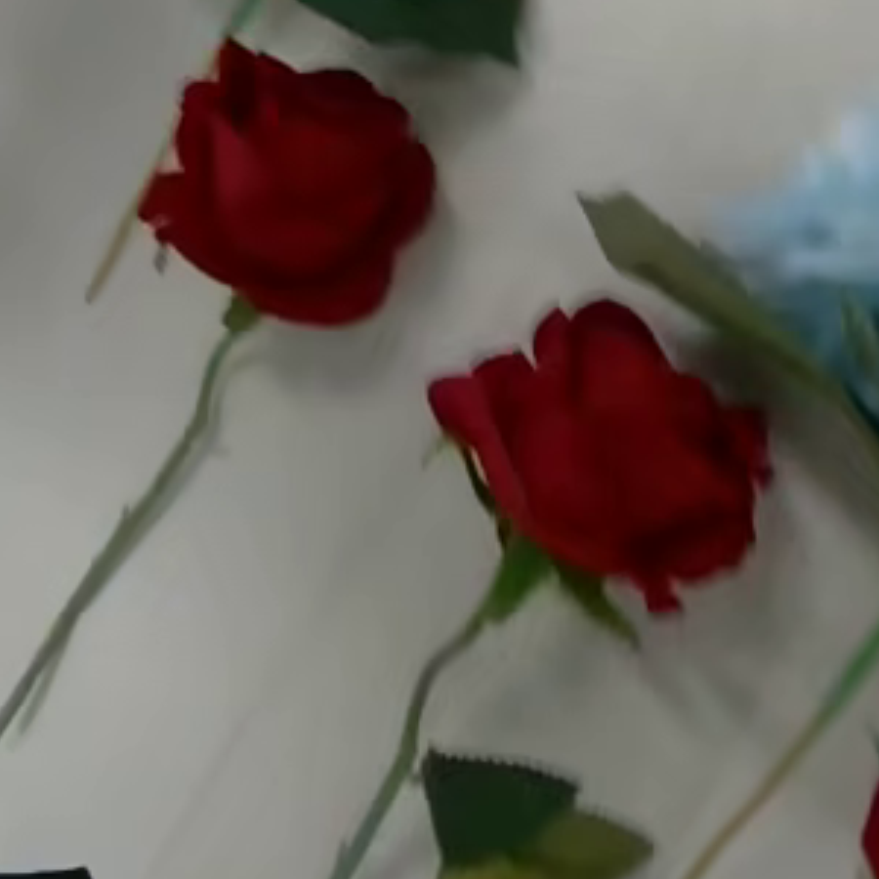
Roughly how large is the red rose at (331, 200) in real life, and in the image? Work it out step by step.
Actual span ≈ 8.5 cm
Endpoints: (177, 142), (418, 233)
Span in pixels = sqrt((418 - 177)^2 + (233 - 142)^2) = 258 px
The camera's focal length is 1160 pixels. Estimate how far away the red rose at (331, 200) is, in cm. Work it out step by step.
Depth = focal length * actual span / span in pixels = 1160 * 8.5 / 258 = 38.2 cm
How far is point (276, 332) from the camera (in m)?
0.434
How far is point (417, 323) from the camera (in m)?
0.402
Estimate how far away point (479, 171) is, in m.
0.398
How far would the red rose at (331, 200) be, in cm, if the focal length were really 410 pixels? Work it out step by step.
Depth = focal length * actual span / span in pixels = 410 * 8.5 / 258 = 13.5 cm
